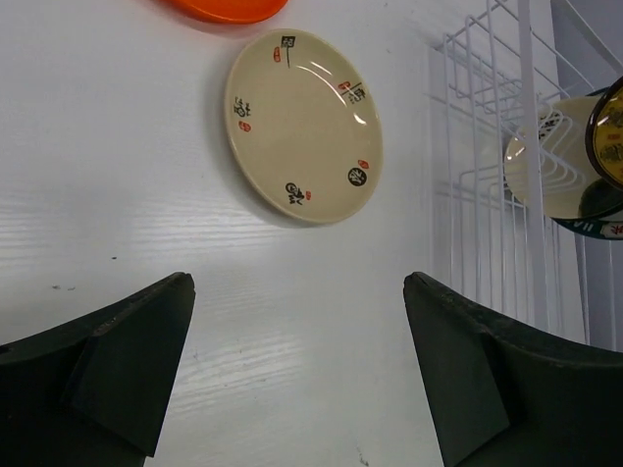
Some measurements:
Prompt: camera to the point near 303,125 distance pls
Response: About 308 millimeters.

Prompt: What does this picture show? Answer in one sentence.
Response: A gripper's two dark fingers reach over a pale tabletop holding a cream plate with small black and red markings, with part of an orange object at the top edge and a white wire rack on the right.

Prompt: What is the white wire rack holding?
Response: The white wire rack is holding some dishware with dark rims.

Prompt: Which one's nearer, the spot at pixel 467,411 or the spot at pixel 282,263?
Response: The spot at pixel 467,411.

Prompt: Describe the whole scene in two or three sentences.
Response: A light-coloured, slightly scuffed tabletop is seen from above, with two dark gripper fingers at the bottom corners. A cream plate decorated with black and red characters lies on the table, and an orange object is partly cut off at the top. On the right, a white wire rack holds dishware with dark rims.

